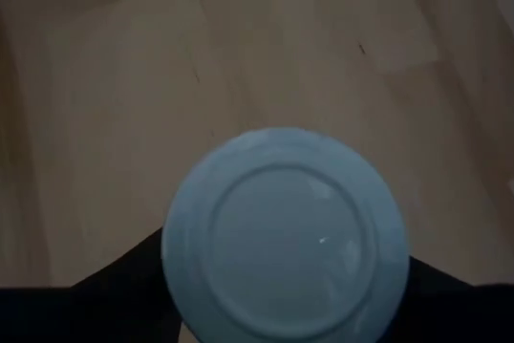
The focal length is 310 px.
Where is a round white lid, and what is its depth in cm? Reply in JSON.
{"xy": [285, 246], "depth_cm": 5.3}
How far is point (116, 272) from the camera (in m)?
0.063
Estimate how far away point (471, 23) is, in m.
0.194
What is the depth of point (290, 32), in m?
0.187
